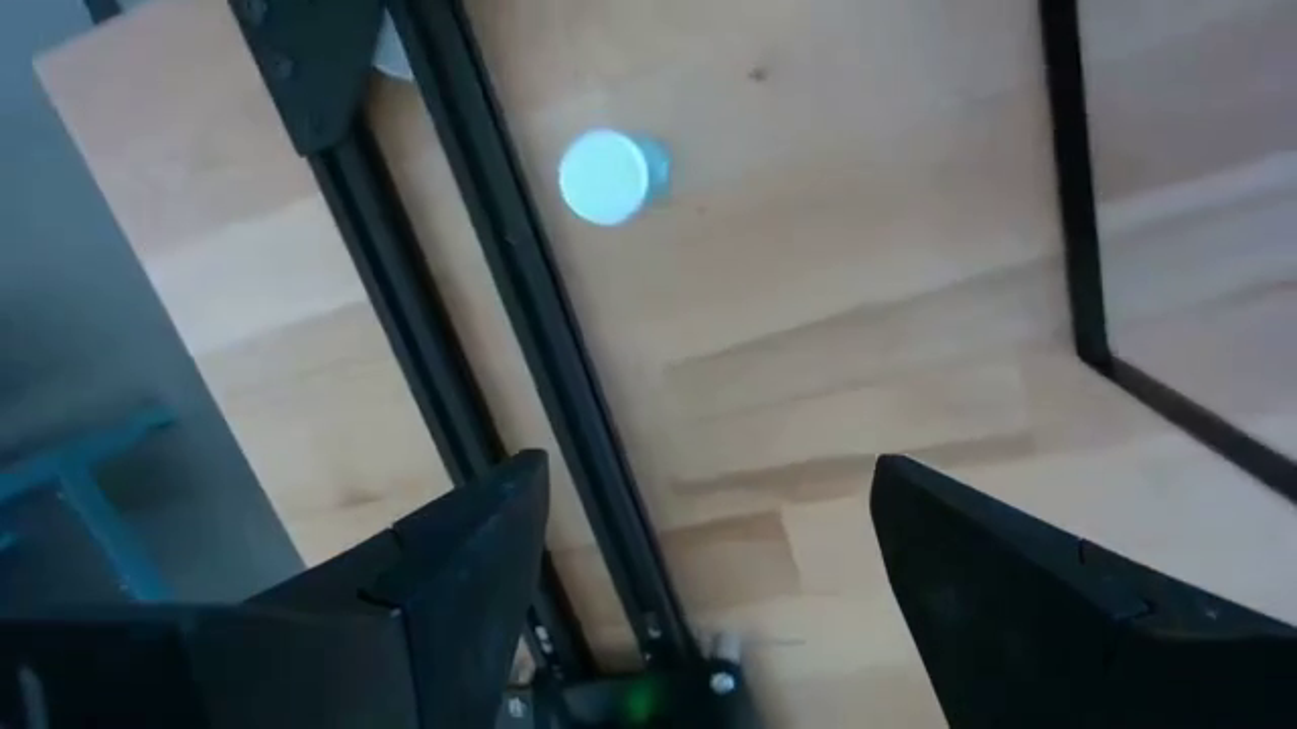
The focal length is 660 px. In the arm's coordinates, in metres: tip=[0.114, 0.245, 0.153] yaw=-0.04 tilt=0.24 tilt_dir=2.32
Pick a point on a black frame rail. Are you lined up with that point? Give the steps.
Black frame rail: at (1123, 375)
Spot straight below the gripper: (748, 347)
Gap right in the picture ≈ 0.141 m
Gap up in the picture ≈ -0.007 m
Picture right, in the arm's axes = (cos(yaw), sin(yaw)) = (cos(-0.04), sin(-0.04)) = (0.999, -0.040)
Picture up, in the arm's axes = (-sin(yaw), cos(yaw)) = (0.040, 0.999)
Move = gap right × picture right + gap up × picture up = 0.141 × (0.999, -0.040) + (-0.007) × (0.040, 0.999) = (0.141, -0.013) m
Goal = tip + move = (0.114, 0.245) + (0.141, -0.013) = (0.255, 0.232) m
Distance to move = √(0.141² + (-0.013)²) = 0.142 m
Lined up (within 0.02 m)? 0.142 ≥ 0.02, so no
